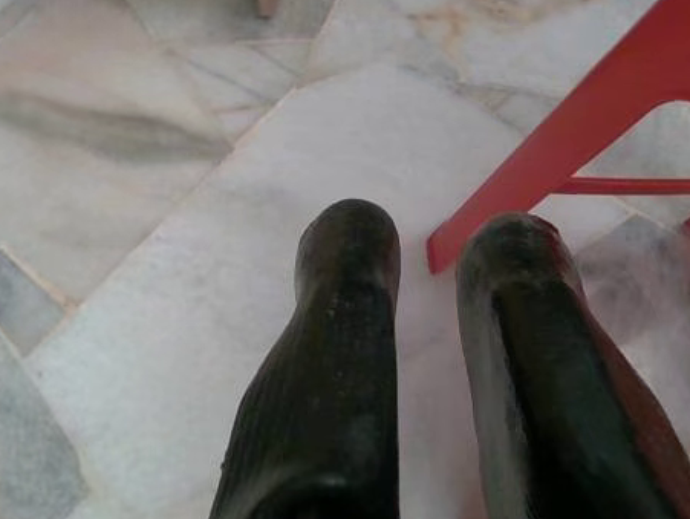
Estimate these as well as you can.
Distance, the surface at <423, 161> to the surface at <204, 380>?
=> 31.3 cm
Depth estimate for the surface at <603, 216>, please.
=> 65.0 cm
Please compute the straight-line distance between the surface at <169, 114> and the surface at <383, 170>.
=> 23.5 cm
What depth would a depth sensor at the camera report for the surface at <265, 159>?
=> 65.0 cm
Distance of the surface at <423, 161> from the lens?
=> 66.1 cm
